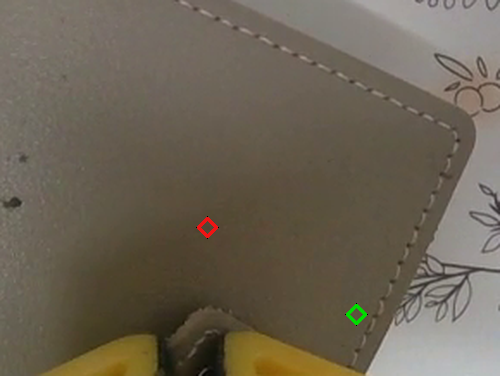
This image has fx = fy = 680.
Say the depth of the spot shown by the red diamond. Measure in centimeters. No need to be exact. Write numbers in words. nine centimetres
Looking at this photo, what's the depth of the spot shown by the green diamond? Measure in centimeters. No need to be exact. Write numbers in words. ten centimetres
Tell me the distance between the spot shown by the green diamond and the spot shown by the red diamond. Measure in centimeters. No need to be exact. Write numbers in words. three centimetres
